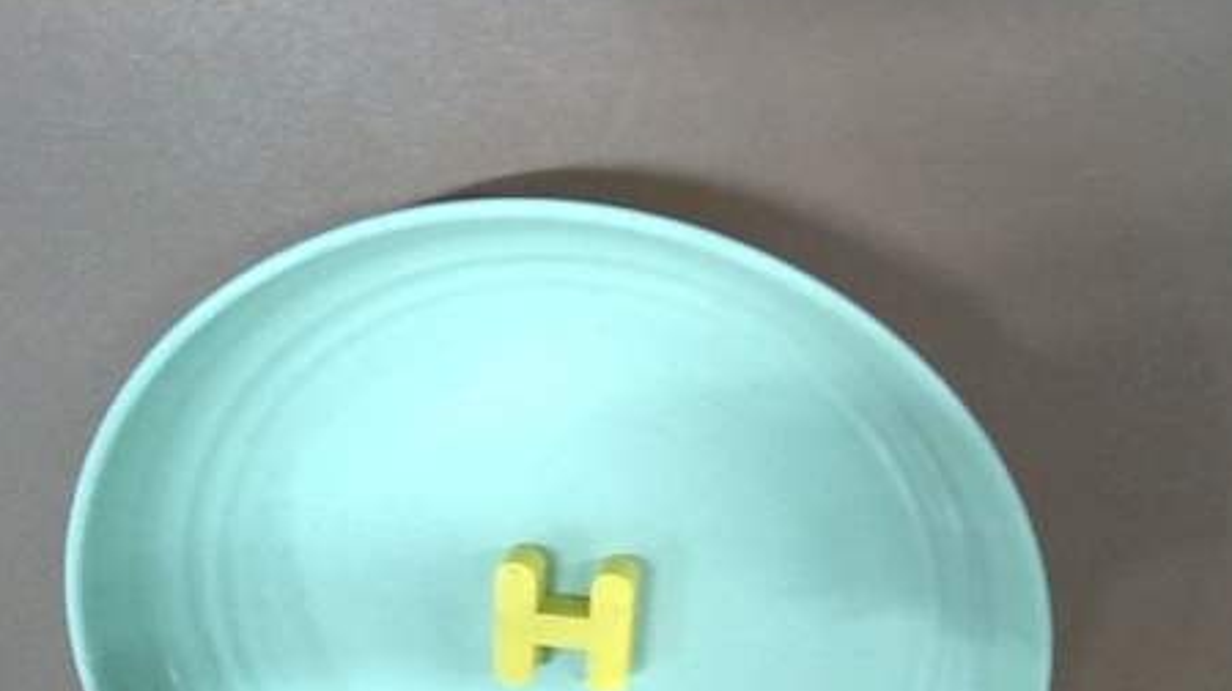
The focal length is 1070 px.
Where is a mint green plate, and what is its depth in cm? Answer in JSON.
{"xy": [434, 388], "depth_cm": 21.4}
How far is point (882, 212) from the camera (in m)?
0.204
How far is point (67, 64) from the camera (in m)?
0.195
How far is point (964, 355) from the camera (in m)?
0.216
